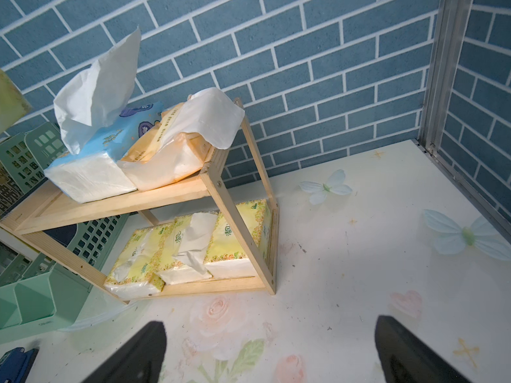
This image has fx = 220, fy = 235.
How far to go forward till I'm level with the yellow-green tissue box located at column 132, row 280?

Approx. 21.8 centimeters.

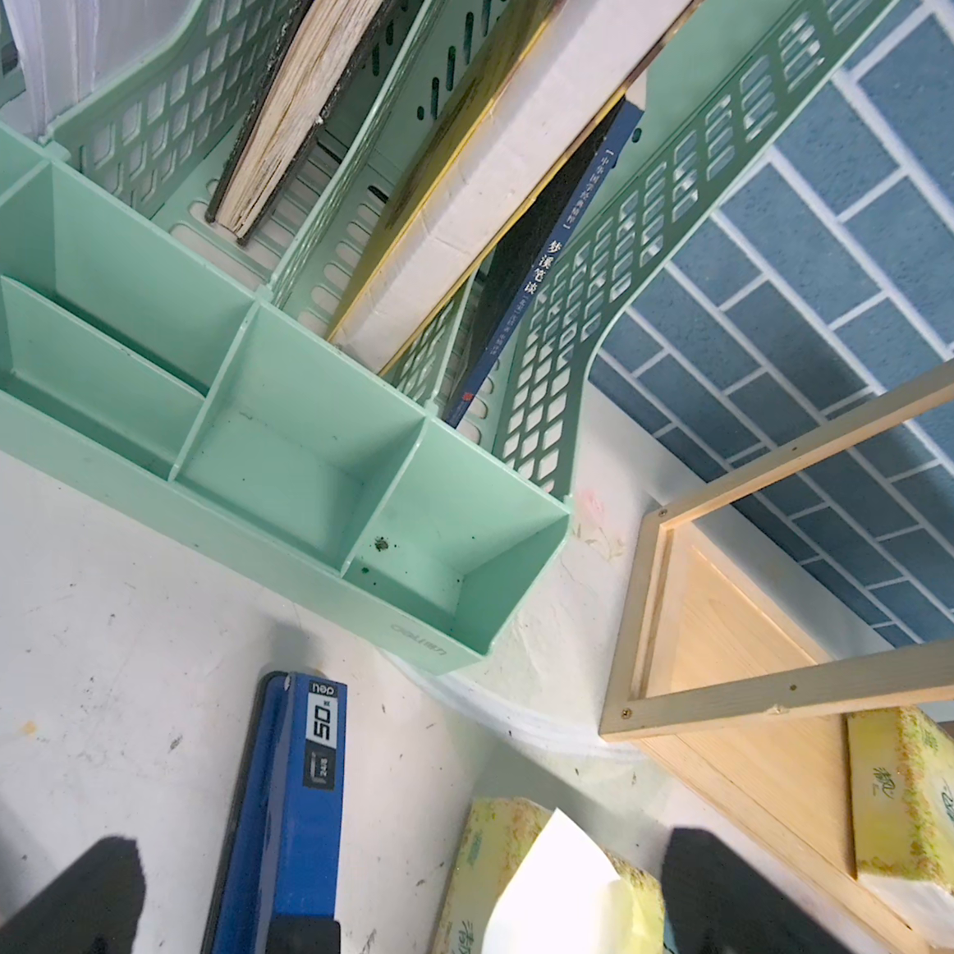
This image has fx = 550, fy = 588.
How far to go forward till I'm level with the mint green file organizer located at column 33, row 295?

Approx. 15.2 centimeters.

